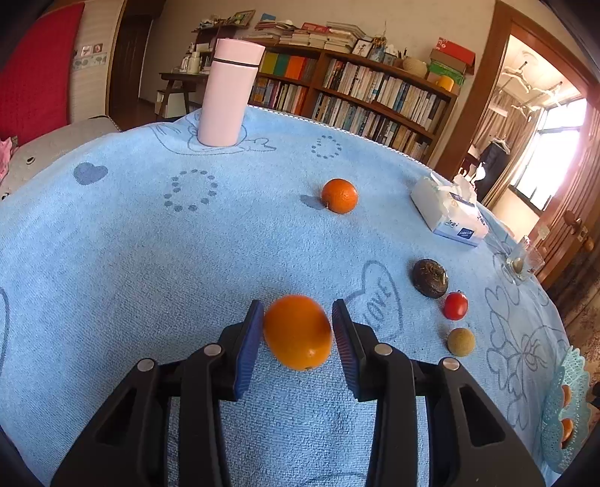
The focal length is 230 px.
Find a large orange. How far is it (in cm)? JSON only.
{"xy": [296, 328], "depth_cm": 10.5}
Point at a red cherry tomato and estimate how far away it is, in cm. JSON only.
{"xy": [457, 303], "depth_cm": 17.3}
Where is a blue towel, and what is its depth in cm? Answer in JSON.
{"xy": [146, 241], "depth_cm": 13.8}
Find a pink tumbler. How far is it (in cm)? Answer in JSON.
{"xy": [234, 68], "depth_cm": 21.4}
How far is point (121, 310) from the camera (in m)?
0.101
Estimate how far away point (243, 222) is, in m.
0.187
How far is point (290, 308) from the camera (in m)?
0.113
